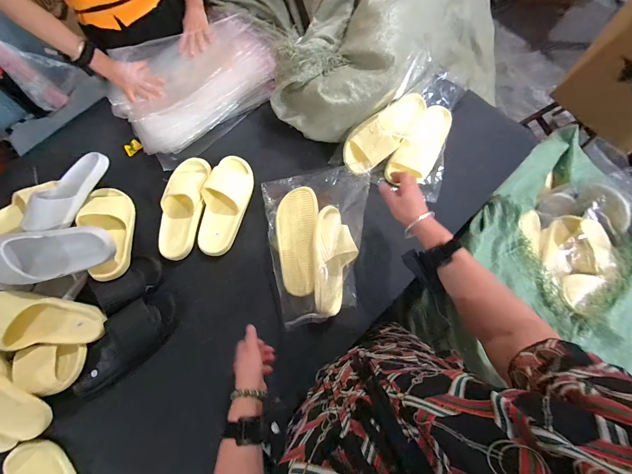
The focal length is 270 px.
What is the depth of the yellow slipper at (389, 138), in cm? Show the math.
Edge pixels: (344, 164), (424, 100)
Actual size across the line of sight ≈ 25.9 cm
Apparent size = √((424 - 344)² + (164 - 100)²) = 102 px
Depth = focal length · actual size / apparent size = 270 · 25.9 / 102 = 68.6 cm
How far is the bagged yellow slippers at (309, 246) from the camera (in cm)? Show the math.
Edge pixels: (316, 171), (316, 323)
Actual size across the line of sight ≈ 36.0 cm
Apparent size = 323 - 171 = 152 px
Depth = focal length · actual size / apparent size = 270 · 36.0 / 152 = 63.9 cm
